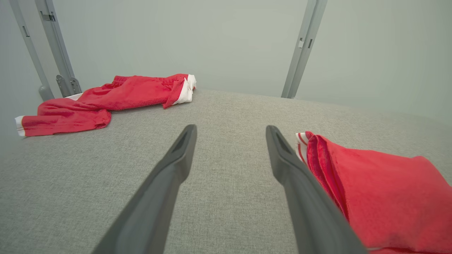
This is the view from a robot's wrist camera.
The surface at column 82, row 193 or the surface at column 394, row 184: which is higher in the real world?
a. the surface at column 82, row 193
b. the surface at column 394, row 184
b
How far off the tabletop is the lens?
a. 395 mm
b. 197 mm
b
